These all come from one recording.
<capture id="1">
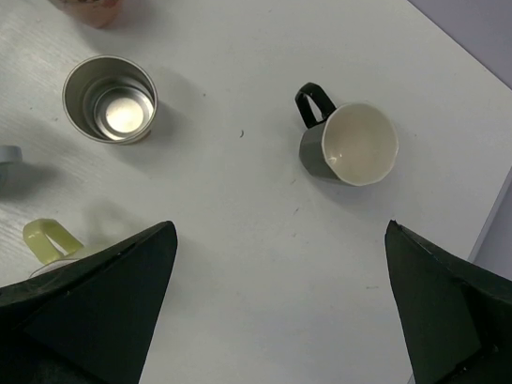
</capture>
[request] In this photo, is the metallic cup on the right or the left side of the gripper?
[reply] left
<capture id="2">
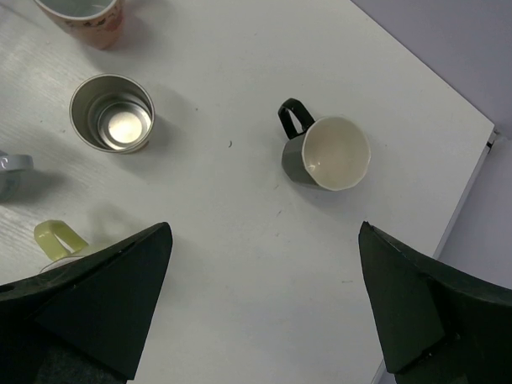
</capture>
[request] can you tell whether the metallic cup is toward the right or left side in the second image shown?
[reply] left
